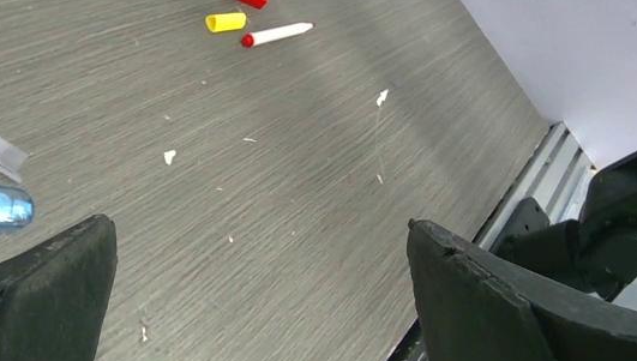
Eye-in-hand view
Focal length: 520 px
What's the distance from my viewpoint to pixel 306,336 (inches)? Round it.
13 in
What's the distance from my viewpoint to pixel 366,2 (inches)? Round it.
21 in
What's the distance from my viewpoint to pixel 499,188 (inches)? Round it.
22 in
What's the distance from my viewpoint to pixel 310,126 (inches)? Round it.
16 in
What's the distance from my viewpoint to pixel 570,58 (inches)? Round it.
26 in
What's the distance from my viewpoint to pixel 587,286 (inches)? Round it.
17 in
